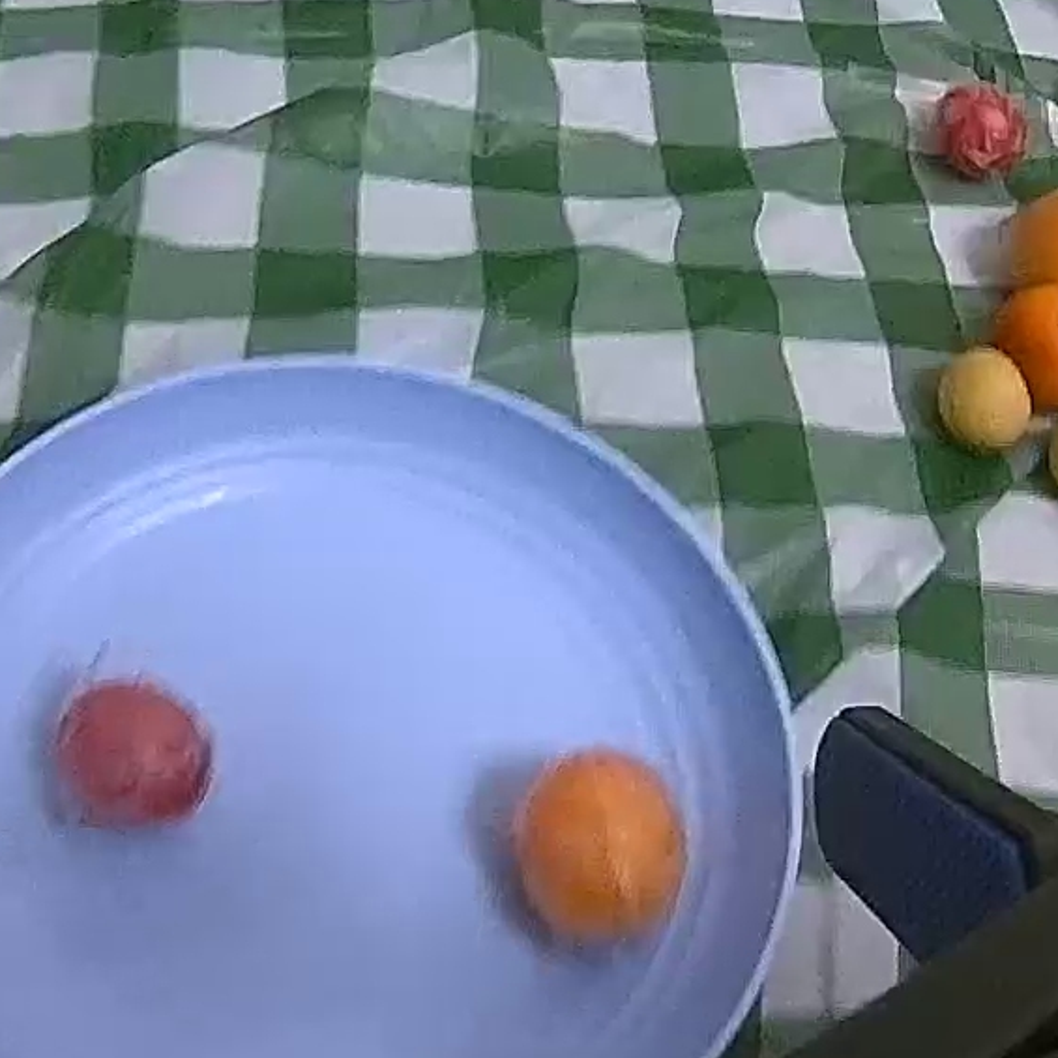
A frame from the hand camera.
Question: If the robot finishes with the red fruit seen at <128, 748> and moves on to the orange fruit seen at <1053, 334>, is its sideways motion in the image to the right or left?
Answer: right

Question: Suppose the frame were flipped horizontally; would the orange fruit seen at <1053, 334> then be leftward of the red fruit seen at <128, 748>?
Answer: yes

